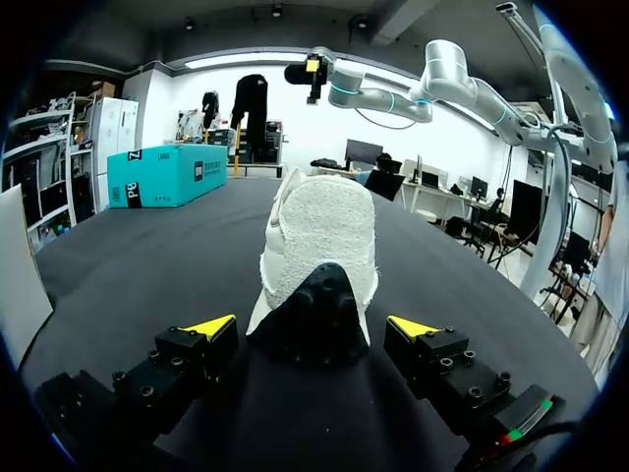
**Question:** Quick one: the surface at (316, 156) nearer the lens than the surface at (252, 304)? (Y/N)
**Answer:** N.

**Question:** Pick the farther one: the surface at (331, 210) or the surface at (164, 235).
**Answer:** The farther one is the surface at (164, 235).

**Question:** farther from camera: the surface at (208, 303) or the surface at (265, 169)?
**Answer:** The surface at (265, 169) is further.

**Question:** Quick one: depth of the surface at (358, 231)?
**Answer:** Roughly 10.0 cm from the viewpoint.

